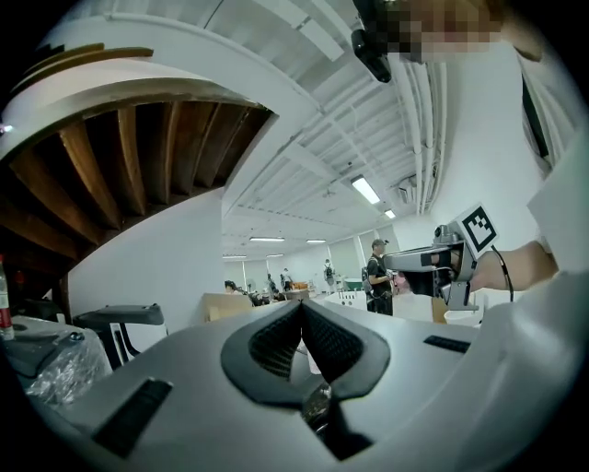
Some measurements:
**Question:** Estimate the distance from the camera to the surface at [321, 147]. In cm, please. Digits only.
**Answer:** 152

**Question:** Estimate the distance from the camera to the surface at [395, 237]. In cm, please. Digits only.
**Answer:** 423

**Question:** Estimate the distance from the camera to the surface at [212, 249]. In cm, please. Digits only.
**Answer:** 154

**Question:** Estimate the distance from the camera to the surface at [389, 227]. In cm, please. Digits only.
**Answer:** 436

**Question:** Estimate the distance from the camera to the surface at [343, 158]. In cm, please. Digits only.
**Answer:** 173

**Question:** Estimate the distance from the camera to the surface at [201, 319]. In cm, please. Digits only.
**Answer:** 120

**Question:** Depth to the surface at [341, 229], please. In cm, please. Digits only.
**Answer:** 464

